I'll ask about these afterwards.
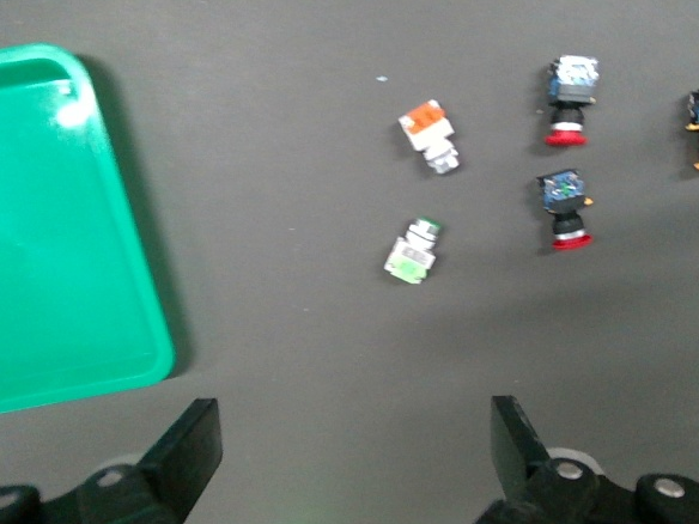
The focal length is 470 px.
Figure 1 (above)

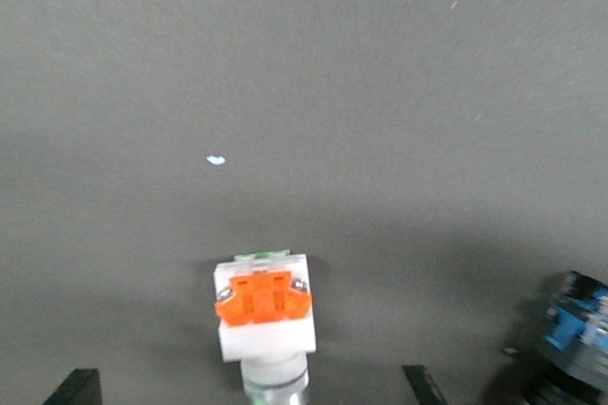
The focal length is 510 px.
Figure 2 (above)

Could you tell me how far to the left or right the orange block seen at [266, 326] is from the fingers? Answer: right by 0.3 cm
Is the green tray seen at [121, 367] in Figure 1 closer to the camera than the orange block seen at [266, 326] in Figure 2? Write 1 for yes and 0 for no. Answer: 0
